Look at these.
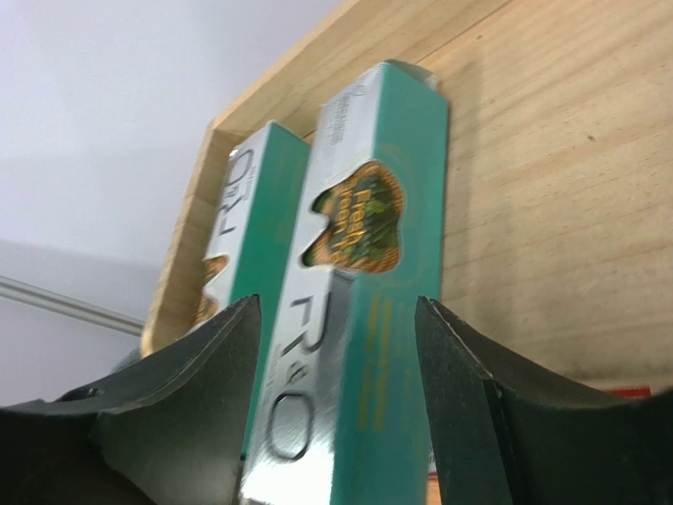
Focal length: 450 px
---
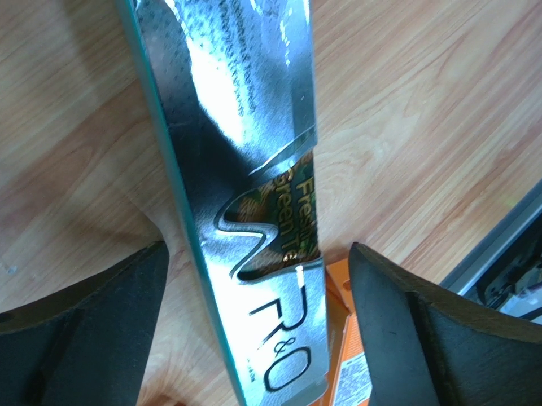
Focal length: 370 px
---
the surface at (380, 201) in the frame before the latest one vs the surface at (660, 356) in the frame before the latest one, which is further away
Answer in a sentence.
The surface at (380, 201) in the frame before the latest one is the farther one.
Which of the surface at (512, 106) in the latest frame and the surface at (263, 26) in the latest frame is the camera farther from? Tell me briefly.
Farther: the surface at (512, 106) in the latest frame
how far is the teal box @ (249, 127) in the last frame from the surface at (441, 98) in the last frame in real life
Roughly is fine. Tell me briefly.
Straight line: 15 cm.
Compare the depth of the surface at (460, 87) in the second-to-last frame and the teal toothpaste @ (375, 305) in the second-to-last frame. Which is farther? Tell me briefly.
Farther: the surface at (460, 87) in the second-to-last frame
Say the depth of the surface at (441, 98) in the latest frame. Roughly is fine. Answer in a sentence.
It's about 20 cm away.
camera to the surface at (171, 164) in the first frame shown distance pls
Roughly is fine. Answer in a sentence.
It's about 49 cm away.
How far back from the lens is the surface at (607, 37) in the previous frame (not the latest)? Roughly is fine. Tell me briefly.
17 cm.
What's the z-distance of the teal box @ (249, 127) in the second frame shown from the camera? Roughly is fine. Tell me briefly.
Roughly 10 cm from the viewpoint.
